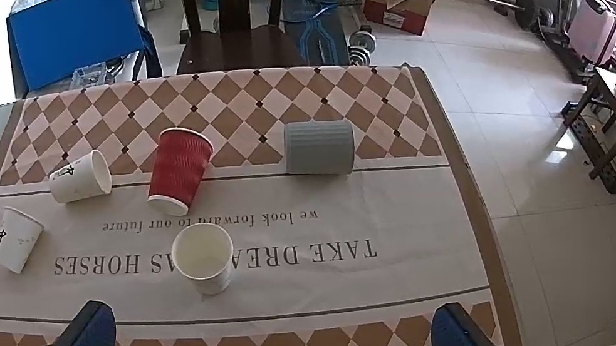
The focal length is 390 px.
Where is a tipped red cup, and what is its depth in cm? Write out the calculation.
Location: (178, 171)
Endpoints: (167, 214), (189, 129)
Apparent size = √((189 - 167)² + (214 - 129)²) = 88 px
Real size ≈ 13.0 cm
Depth = focal length · real size / apparent size = 390 · 13.0 / 88 = 57.6 cm
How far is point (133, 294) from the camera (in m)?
0.515
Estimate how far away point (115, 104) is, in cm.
71.1
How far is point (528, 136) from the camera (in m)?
1.672
